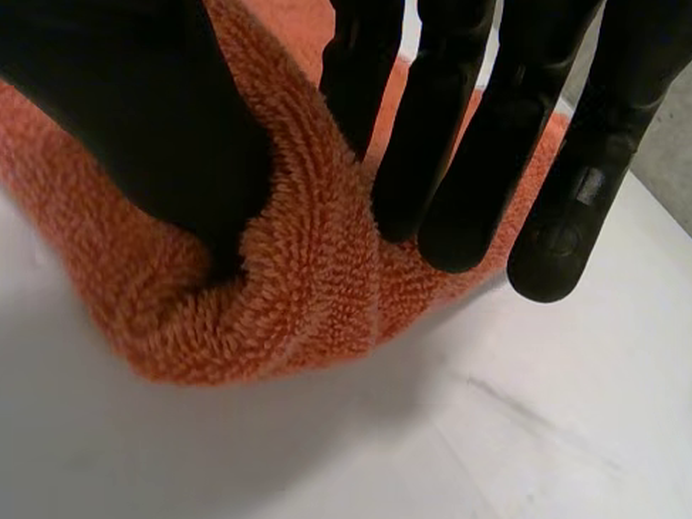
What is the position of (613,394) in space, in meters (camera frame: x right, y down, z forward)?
(0.112, 0.057, 0.227)

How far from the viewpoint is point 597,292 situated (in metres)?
0.29

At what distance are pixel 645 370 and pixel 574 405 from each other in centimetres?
8.4

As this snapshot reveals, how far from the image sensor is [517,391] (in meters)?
0.19

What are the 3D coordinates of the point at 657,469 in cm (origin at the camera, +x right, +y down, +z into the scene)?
(12.2, 8.3, 20.9)

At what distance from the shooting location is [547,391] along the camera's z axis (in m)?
0.20

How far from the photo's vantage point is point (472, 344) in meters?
0.19

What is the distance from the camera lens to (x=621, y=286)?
1.045ft

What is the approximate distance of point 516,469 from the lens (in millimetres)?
163

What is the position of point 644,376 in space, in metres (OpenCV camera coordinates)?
(0.143, 0.056, 0.258)

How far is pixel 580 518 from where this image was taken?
0.541ft

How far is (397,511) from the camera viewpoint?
0.428 ft

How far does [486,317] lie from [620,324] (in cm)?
11.7

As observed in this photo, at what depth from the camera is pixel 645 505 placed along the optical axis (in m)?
0.19
